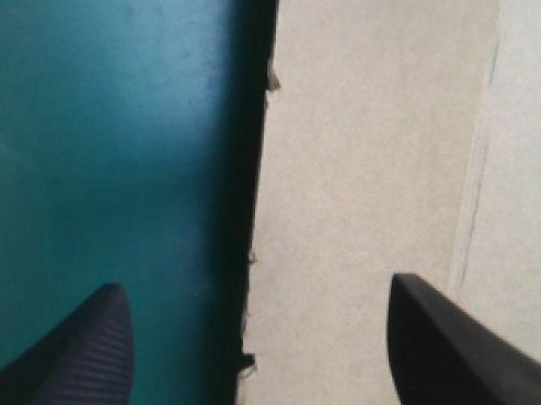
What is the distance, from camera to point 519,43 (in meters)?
0.218

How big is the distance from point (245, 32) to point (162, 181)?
0.059 meters

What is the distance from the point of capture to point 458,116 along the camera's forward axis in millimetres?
217

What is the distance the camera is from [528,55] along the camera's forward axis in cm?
22.1

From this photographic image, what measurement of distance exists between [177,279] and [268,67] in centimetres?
8.3

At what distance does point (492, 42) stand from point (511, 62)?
1.3 centimetres

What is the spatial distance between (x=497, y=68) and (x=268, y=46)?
0.315ft

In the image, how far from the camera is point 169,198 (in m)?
0.188

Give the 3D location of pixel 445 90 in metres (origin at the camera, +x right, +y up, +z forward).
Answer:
(0.068, 0.044, 0.213)

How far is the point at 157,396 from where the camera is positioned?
20.8cm

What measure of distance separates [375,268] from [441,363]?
12.8cm

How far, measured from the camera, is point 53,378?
80 mm

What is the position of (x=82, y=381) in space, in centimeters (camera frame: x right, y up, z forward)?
(-3.1, -2.9, 9.0)

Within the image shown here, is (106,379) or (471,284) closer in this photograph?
(106,379)

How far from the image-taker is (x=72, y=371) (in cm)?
8.6

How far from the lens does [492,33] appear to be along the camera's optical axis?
21.3 centimetres

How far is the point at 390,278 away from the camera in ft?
0.736

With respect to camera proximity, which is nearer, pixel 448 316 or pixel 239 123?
pixel 448 316

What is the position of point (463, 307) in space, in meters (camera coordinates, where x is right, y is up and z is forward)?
(0.083, -0.045, 0.241)

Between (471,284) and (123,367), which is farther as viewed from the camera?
(471,284)

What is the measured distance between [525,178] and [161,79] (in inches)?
6.21
